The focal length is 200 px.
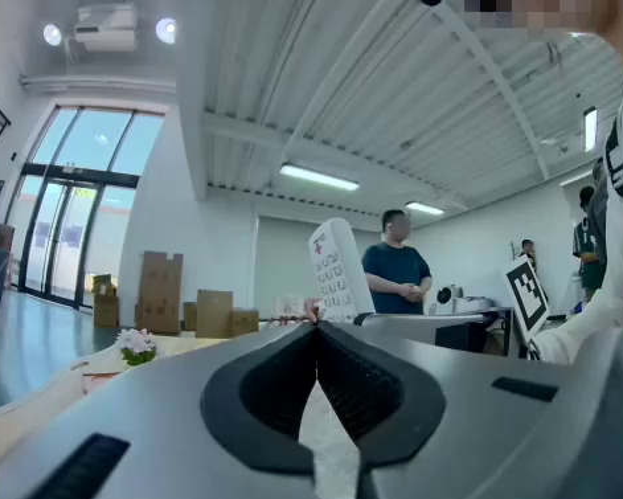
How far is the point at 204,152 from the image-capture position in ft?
7.88

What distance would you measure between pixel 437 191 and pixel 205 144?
165.99 inches

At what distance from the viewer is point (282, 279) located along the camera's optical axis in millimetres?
4202

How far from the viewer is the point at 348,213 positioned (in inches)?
198.52

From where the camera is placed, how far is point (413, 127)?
6.812ft

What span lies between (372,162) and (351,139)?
618mm

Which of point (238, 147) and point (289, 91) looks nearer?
point (289, 91)

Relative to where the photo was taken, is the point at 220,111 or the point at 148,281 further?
the point at 148,281

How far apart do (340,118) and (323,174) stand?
799mm

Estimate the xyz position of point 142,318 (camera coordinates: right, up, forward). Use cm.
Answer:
(-250.7, -110.9, 242.9)

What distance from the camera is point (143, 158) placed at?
3.15m

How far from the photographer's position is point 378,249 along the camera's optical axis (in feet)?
5.51

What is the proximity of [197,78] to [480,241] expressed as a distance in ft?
18.98

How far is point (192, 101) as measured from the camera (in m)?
1.42

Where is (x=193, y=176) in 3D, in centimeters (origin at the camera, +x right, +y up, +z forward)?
(-183.0, 109.0, 267.9)

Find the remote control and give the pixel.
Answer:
[335,269]

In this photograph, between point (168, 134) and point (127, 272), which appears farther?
point (168, 134)

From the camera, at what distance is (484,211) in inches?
150.43
